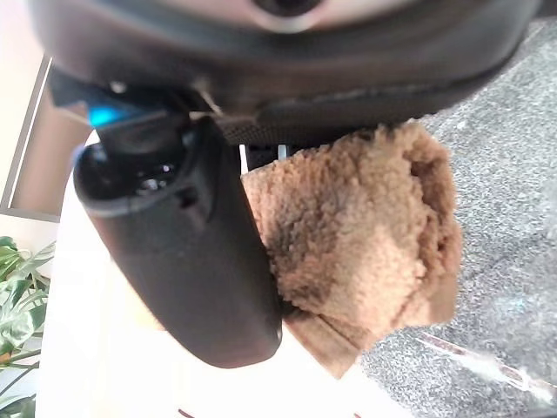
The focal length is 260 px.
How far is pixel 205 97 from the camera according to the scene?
0.161 ft

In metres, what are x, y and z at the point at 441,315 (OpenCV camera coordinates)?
(0.046, 0.028, 0.074)

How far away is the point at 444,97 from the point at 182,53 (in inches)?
1.98

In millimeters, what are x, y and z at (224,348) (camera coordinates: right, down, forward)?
(-15, 36, 72)

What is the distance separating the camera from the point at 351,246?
68 millimetres

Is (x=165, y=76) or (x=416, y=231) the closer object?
(x=165, y=76)

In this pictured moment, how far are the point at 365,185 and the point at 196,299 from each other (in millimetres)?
48

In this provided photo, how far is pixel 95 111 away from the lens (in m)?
0.05

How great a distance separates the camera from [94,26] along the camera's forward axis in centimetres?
3.8

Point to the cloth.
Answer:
(366, 234)

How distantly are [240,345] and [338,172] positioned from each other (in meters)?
0.05

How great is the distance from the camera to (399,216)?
64 millimetres

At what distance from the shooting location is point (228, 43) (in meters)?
0.04

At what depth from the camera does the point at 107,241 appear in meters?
0.05

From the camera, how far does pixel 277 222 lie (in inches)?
3.02

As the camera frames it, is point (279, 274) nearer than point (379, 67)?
No

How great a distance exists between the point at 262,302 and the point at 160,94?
53 millimetres

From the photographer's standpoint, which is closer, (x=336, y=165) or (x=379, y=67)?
(x=379, y=67)
